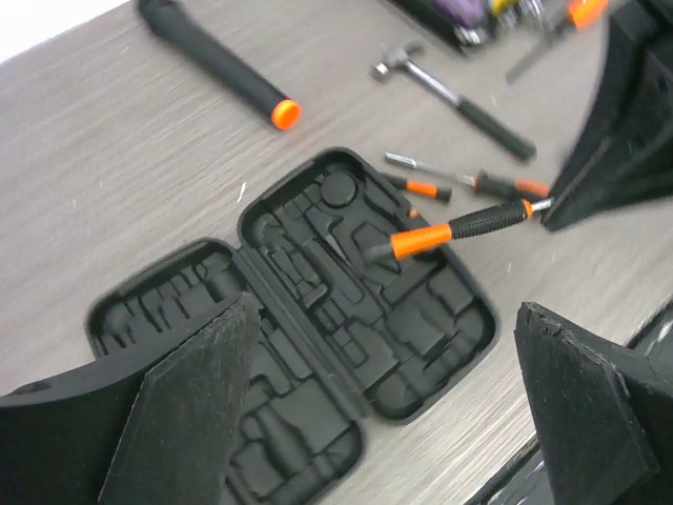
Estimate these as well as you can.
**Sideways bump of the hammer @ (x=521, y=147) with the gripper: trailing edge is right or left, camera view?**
left

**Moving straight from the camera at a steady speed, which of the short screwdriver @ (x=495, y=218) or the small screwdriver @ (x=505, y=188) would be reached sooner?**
the short screwdriver

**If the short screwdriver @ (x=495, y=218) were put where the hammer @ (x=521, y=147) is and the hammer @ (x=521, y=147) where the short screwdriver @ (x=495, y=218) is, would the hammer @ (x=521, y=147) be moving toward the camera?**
yes

